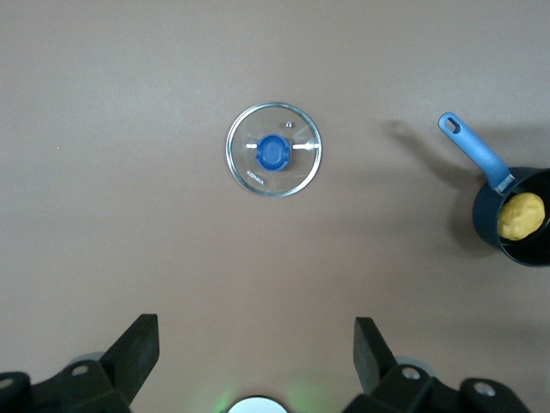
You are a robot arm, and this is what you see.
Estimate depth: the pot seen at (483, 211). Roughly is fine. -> Around 59 centimeters
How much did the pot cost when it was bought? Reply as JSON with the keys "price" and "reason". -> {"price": null, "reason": "The photo can't show what the pot cost."}
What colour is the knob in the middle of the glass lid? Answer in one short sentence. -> The knob is blue.
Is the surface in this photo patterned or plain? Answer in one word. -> Plain
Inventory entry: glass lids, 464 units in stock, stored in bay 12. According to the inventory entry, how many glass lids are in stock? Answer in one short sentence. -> There are 464 units in stock.
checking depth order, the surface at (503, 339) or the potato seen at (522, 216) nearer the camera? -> The potato seen at (522, 216)
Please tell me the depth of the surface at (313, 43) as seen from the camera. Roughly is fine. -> Around 58 centimeters
